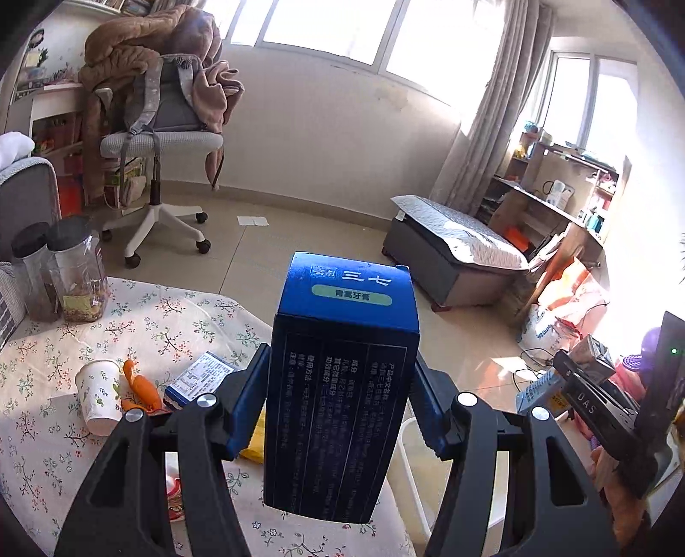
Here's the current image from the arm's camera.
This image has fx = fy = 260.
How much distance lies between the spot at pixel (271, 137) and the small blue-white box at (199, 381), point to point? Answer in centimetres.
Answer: Best guess: 156.4 centimetres.
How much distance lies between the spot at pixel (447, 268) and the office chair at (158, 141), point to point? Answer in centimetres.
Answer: Best guess: 120.2 centimetres.
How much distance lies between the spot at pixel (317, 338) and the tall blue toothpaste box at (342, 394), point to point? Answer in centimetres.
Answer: Best guess: 2.4 centimetres.
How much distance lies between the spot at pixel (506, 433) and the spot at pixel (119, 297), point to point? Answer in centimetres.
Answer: Best guess: 55.1 centimetres.
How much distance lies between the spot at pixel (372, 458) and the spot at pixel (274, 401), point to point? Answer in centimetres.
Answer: Best guess: 4.9 centimetres.
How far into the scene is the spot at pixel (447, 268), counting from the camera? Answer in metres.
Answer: Estimated at 1.065 metres.
